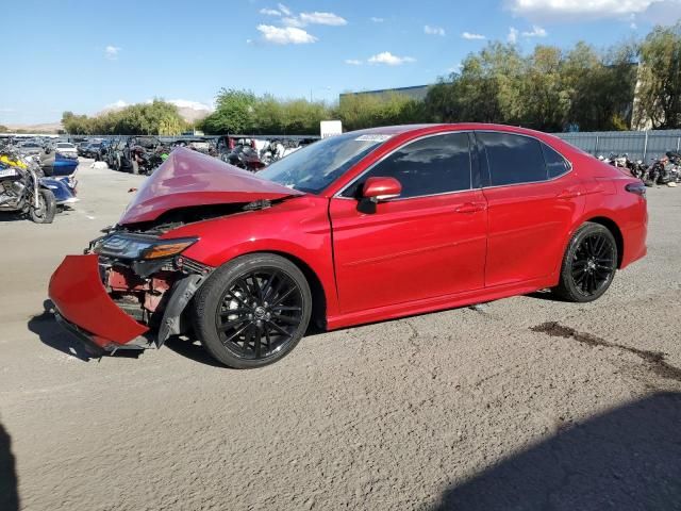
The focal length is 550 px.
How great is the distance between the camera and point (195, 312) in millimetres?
3498

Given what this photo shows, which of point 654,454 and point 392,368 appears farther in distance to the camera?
point 392,368

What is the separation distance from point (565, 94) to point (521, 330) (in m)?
42.9

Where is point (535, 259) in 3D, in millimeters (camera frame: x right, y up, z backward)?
(1649, -31, -4684)

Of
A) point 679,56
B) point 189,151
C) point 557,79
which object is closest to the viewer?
point 189,151

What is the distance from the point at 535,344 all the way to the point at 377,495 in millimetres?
2180

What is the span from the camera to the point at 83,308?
11.6 ft

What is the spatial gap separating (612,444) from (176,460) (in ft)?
7.18

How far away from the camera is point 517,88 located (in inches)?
1837

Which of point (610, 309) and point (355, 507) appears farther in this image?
point (610, 309)

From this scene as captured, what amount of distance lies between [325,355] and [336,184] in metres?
1.22

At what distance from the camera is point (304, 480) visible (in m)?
2.55

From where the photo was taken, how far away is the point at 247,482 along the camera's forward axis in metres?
2.54

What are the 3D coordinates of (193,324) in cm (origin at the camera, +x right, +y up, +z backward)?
(-95, -44, -356)

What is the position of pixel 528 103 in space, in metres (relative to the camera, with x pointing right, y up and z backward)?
(15.68, 12.66, -46.31)

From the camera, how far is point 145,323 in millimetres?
3625

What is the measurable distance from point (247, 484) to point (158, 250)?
1.59 m

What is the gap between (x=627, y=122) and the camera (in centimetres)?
4119

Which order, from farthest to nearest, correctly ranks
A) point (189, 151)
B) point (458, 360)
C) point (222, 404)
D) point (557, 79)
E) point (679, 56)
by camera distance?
1. point (557, 79)
2. point (679, 56)
3. point (189, 151)
4. point (458, 360)
5. point (222, 404)

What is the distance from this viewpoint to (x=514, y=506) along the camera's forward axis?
2.37 m

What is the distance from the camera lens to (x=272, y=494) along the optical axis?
246cm

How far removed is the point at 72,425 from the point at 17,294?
3252mm

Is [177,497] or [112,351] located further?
[112,351]
